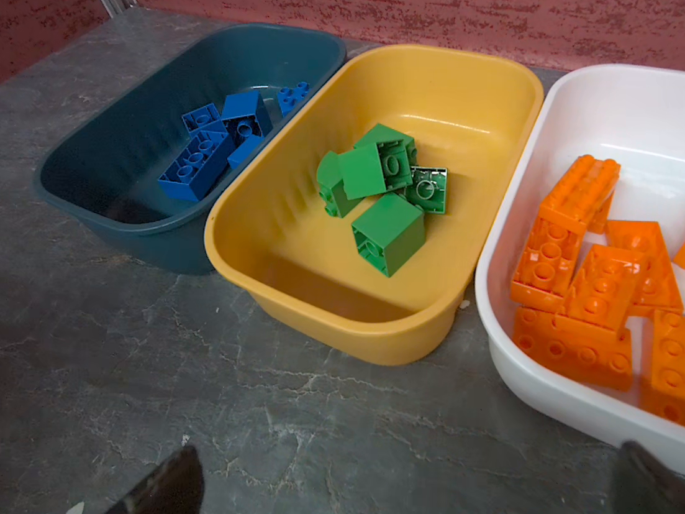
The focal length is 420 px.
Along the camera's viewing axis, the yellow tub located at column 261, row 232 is 308 mm out.
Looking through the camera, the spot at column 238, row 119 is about 397 mm away.
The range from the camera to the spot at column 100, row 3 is 722 mm.
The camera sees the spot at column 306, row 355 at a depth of 274 mm.
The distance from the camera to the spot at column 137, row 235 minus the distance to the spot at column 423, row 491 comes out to 68 mm.
